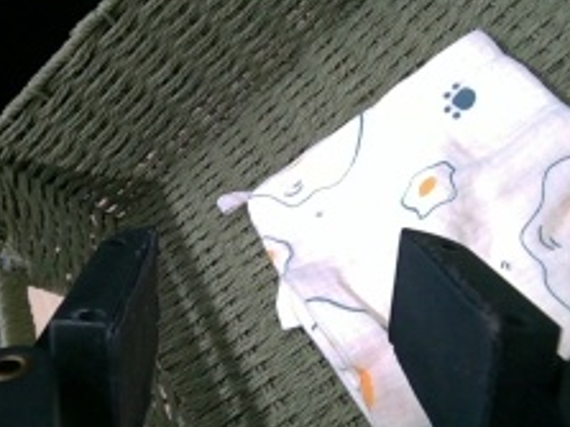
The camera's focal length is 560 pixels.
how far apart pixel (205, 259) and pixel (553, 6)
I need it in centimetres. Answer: roughly 22.5 cm
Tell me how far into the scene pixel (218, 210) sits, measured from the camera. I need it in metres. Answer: Roughly 0.344 m from the viewpoint.
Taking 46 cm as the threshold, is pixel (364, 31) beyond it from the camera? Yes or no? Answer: No
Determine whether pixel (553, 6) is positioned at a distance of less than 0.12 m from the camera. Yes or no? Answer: No
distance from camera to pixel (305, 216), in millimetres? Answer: Somewhere near 290 mm.
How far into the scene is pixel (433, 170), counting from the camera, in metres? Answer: It's 0.266 m away.
